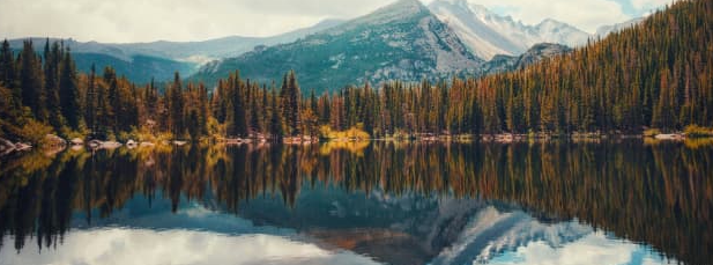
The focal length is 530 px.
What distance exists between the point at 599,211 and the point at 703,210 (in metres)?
4.29

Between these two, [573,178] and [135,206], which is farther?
[573,178]

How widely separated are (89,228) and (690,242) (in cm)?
2349

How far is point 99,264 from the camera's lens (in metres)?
17.6

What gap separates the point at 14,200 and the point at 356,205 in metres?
18.4

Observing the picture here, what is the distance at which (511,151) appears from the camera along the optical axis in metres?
77.8

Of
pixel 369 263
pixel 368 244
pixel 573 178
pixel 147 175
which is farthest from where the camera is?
pixel 147 175

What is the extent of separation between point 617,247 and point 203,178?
32616 millimetres

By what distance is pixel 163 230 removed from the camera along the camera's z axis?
77.2 ft

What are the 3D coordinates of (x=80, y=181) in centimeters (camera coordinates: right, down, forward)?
(-1978, 349, 3967)

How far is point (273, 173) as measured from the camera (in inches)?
1898

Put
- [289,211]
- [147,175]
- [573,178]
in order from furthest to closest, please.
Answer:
[147,175] → [573,178] → [289,211]

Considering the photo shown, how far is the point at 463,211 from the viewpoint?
93.0 ft

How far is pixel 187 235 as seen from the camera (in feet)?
74.4

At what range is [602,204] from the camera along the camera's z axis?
26536 mm

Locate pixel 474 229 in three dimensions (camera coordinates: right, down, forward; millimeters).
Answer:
(5168, 4245, 23091)

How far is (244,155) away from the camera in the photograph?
71.8m

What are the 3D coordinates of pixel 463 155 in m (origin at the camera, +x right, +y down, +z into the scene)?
(14.21, 3.05, 69.61)

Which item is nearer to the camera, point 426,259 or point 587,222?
point 426,259

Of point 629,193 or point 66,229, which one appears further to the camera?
point 629,193

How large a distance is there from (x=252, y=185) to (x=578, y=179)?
2306 cm

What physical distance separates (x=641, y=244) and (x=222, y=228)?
55.5ft

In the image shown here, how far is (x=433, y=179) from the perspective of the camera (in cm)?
4211
